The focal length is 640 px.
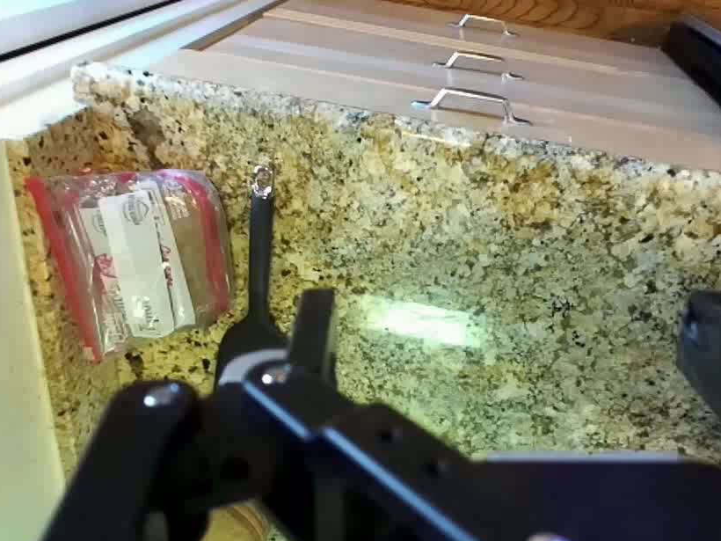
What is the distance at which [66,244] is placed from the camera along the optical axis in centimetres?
61.6

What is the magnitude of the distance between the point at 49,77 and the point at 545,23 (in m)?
1.074

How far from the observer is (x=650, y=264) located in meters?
0.612

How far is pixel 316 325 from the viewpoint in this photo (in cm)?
13.8

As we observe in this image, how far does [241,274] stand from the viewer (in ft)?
2.300

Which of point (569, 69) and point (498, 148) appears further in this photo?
point (569, 69)

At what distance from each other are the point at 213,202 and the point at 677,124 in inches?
22.30

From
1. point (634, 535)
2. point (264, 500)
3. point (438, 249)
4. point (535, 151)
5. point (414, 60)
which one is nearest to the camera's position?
point (634, 535)

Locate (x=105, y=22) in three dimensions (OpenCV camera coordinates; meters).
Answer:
(-0.376, -0.368, 0.972)

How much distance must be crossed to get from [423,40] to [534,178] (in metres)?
0.526

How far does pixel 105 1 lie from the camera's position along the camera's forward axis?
95.7 centimetres

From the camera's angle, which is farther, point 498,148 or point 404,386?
point 404,386

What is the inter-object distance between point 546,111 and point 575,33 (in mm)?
814

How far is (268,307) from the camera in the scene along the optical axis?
719 millimetres

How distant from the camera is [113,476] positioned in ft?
0.301

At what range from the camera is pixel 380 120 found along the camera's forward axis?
1.974ft

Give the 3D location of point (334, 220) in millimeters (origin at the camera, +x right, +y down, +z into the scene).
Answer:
(-26, -51, 652)

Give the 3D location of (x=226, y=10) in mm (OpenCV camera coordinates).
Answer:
(-219, -428, 1068)

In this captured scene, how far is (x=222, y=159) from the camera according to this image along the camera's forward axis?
64.3 cm

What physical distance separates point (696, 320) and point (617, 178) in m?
0.463

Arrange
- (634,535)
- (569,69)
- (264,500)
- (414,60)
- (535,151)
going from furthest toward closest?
(569,69) → (414,60) → (535,151) → (264,500) → (634,535)

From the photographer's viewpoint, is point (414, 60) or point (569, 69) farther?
point (569, 69)

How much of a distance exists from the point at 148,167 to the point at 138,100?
6.8 centimetres
